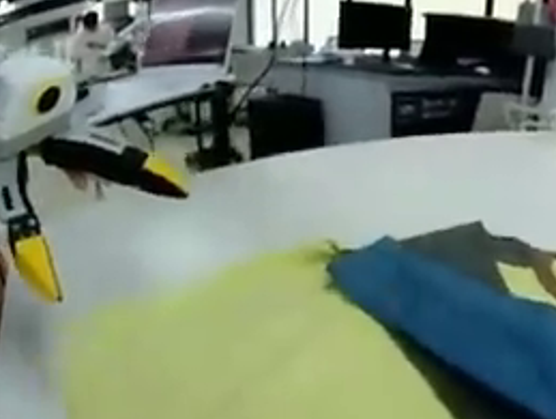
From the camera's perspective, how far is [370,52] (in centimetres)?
293.0

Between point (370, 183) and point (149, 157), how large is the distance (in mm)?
312

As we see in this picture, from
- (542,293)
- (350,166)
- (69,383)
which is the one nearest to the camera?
(69,383)

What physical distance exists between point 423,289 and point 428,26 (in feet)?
12.937

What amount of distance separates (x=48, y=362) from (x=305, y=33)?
5.978 meters

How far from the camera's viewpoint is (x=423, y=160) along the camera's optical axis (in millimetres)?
695

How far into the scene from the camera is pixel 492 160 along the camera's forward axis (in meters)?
0.712

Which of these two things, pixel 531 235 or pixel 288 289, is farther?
pixel 531 235

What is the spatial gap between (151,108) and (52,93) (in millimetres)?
371

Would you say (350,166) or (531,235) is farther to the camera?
(350,166)

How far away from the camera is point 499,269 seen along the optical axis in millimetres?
368

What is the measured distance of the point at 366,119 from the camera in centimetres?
235.4

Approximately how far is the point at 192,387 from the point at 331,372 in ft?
0.293

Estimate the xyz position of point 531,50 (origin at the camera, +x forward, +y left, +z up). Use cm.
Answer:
(220.4, -134.0, 100.8)

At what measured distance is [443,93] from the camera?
2.253 m

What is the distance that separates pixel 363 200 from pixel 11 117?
0.390 m

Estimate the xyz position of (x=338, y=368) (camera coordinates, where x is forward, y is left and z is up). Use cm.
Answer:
(27.1, -3.7, -9.9)

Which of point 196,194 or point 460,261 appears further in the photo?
point 196,194

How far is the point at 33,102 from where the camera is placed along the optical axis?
298 mm

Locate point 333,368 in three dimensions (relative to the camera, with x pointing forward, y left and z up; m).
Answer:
(0.271, -0.035, -0.100)

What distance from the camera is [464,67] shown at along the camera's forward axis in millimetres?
2473

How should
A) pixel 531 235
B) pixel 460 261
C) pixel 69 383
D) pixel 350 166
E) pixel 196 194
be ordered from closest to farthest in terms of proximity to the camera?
pixel 69 383, pixel 460 261, pixel 531 235, pixel 196 194, pixel 350 166

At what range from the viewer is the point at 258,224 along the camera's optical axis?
0.488 m
